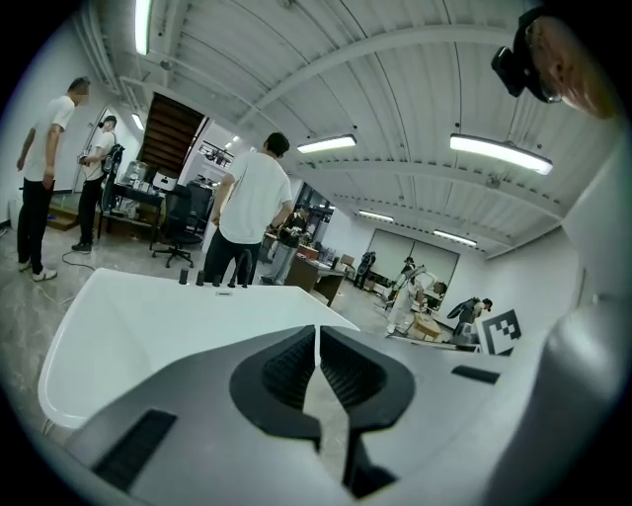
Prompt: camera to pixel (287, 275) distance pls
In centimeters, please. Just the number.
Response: 213

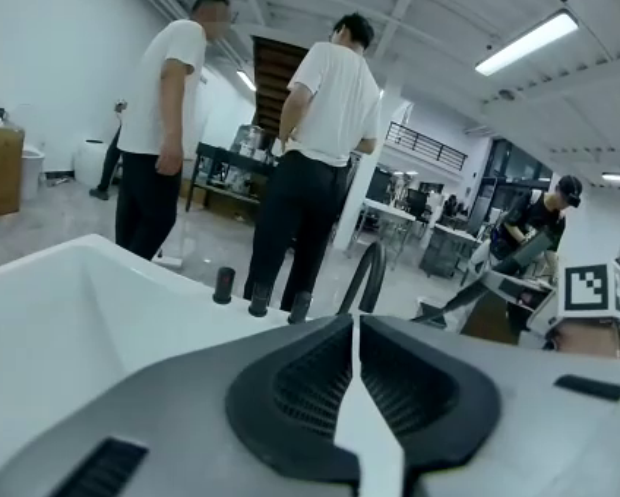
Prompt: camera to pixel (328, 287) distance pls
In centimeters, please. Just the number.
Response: 208

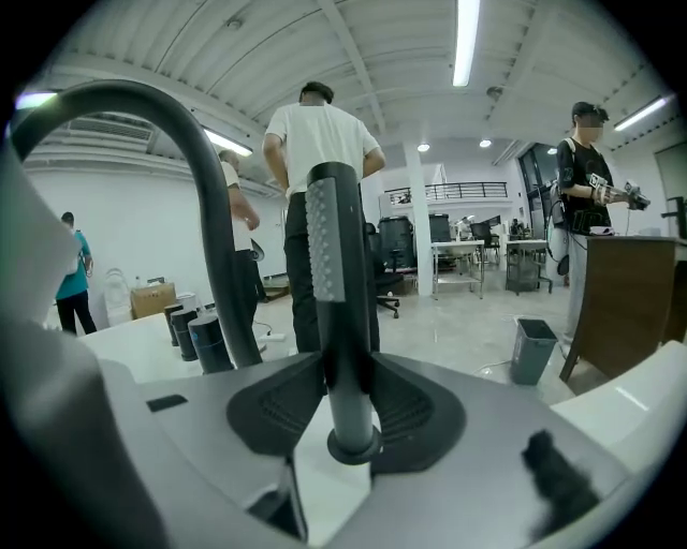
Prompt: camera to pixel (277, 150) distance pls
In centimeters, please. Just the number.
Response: 53

